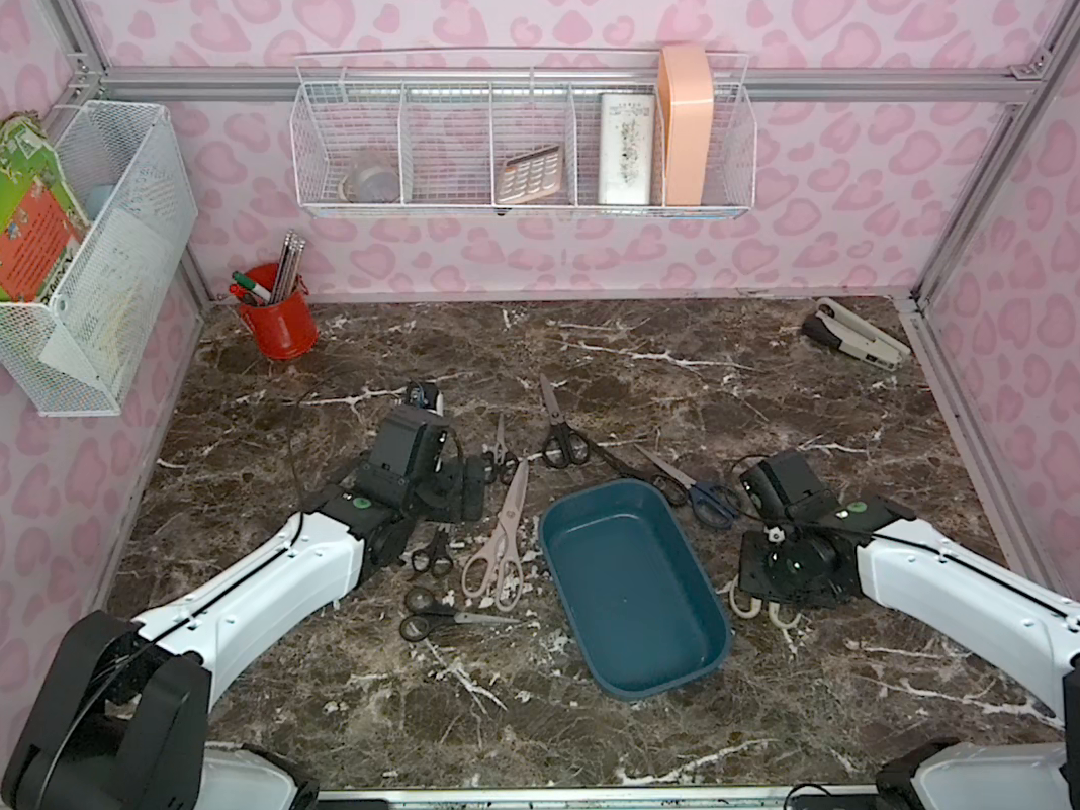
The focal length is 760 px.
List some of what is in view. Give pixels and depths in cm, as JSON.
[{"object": "black scissors lying sideways", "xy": [416, 625], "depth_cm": 89.1}, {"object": "large black handled scissors", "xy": [564, 446], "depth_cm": 104.7}, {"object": "clear tape roll", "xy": [366, 182], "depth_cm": 94.7}, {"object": "small brown calculator", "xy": [537, 172], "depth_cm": 96.3}, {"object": "white wire shelf basket", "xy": [575, 132], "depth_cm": 90.4}, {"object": "pink rectangular box", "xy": [687, 98], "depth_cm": 82.4}]
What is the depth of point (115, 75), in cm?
95.4
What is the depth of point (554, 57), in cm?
97.0
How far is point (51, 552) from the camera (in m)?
0.901
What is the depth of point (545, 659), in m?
0.867
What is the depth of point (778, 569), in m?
0.758
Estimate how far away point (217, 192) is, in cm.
112.2
